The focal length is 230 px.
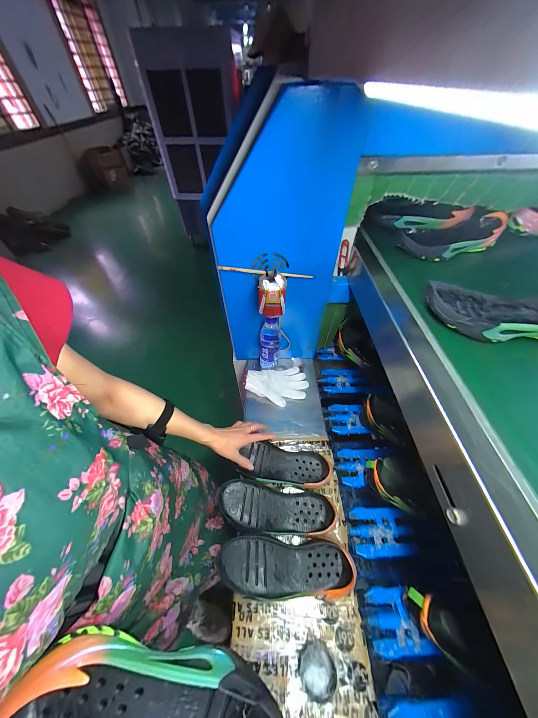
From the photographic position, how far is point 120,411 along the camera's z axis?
0.400m

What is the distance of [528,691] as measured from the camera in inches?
14.80

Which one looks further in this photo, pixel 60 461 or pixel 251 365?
pixel 251 365

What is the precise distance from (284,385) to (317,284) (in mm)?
324

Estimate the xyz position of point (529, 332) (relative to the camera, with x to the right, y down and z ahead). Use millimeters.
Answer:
(391, -39, 341)

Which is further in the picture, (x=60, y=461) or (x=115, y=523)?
(x=115, y=523)

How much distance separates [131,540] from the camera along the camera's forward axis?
29.4 cm

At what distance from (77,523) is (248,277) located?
0.524 m

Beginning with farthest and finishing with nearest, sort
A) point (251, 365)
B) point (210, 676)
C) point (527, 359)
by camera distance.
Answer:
point (251, 365), point (527, 359), point (210, 676)

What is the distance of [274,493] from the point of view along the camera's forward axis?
53.2cm

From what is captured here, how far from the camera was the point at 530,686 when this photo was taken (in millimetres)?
377

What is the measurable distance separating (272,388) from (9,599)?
0.603 metres

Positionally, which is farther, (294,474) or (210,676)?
(294,474)

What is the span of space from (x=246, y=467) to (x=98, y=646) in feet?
1.075

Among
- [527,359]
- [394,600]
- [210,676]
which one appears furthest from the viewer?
[394,600]

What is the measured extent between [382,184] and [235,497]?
0.737 metres

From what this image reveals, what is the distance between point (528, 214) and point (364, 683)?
0.997 m

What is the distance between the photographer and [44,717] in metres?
0.205

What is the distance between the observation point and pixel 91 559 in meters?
0.229

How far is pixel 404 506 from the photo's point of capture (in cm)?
51.6

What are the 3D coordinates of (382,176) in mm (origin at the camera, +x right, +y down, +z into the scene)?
(219, -351, 437)

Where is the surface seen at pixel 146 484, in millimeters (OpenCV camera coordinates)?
(-188, 192, 348)

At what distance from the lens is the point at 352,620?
0.422m
